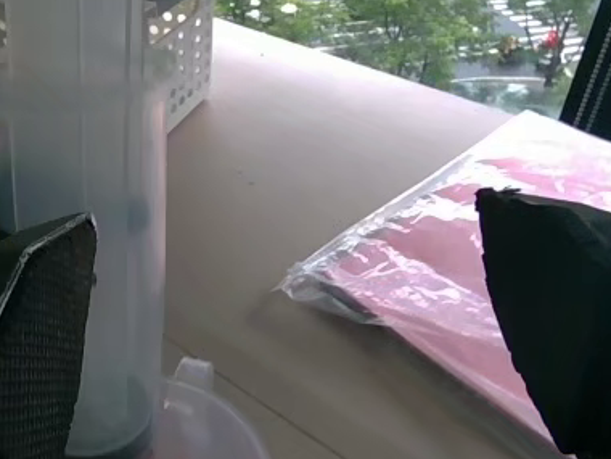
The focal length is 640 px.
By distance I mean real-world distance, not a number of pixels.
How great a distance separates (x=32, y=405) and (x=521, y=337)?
6.5cm

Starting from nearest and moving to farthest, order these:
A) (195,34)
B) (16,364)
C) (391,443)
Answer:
(16,364) < (391,443) < (195,34)

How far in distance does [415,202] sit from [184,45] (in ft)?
0.724

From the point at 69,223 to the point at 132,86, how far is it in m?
0.041

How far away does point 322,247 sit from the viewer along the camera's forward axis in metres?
0.450

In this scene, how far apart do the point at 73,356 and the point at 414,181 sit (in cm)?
46.8

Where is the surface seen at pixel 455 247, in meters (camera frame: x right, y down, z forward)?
(0.101, 0.011, 0.456)

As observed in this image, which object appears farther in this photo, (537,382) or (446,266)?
(446,266)

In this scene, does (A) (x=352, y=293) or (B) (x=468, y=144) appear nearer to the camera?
(A) (x=352, y=293)

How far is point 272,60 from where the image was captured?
0.697 metres

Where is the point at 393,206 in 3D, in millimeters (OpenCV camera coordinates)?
(63, -18, 490)

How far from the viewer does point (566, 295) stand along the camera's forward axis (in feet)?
0.271

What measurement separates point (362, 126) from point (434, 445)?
332mm

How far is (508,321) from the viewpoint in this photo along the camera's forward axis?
0.318 ft

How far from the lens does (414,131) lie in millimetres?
606

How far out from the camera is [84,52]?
114 millimetres

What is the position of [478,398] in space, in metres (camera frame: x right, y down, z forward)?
(0.094, 0.094, 0.373)

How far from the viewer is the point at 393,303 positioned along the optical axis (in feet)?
1.295

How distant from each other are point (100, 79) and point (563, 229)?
0.084 metres

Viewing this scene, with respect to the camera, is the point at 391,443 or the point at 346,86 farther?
the point at 346,86

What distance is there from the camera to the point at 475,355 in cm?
37.2

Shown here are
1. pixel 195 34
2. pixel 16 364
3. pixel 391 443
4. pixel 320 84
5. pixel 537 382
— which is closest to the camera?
pixel 16 364

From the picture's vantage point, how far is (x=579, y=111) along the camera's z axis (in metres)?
0.837
